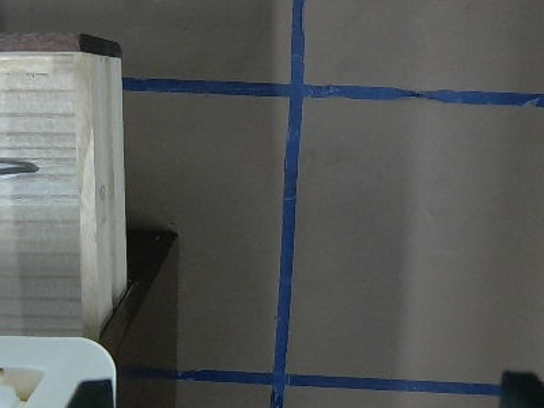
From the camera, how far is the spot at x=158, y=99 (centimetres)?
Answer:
Maybe 47.7 cm.
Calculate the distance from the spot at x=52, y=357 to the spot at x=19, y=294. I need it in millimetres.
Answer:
Roughly 122 mm.
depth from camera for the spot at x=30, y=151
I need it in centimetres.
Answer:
That's 36.4 cm.
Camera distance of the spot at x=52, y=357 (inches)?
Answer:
It's 10.8 in away.
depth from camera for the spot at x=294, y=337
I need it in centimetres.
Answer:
I'd estimate 52.4 cm.
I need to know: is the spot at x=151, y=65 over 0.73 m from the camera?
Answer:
No
